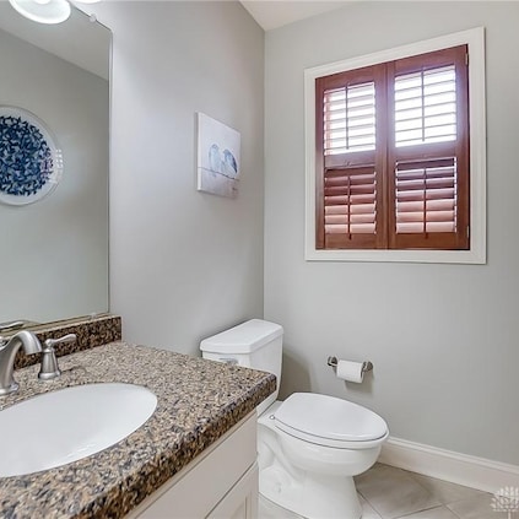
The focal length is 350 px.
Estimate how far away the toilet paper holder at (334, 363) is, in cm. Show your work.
Opposite edges: (327, 361), (373, 368)
Real size ≈ 25.9 cm
Size in the image = √((373 - 327)² + (368 - 361)²) = 47 px
Depth = focal length · real size / size in the image = 350 · 25.9 / 47 = 192.9 cm
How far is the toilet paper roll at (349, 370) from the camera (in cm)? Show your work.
Opposite edges: (335, 372), (362, 372)
Real size ≈ 14.9 cm
Size in the image = 362 - 335 = 27 px
Depth = focal length · real size / size in the image = 350 · 14.9 / 27 = 193.1 cm
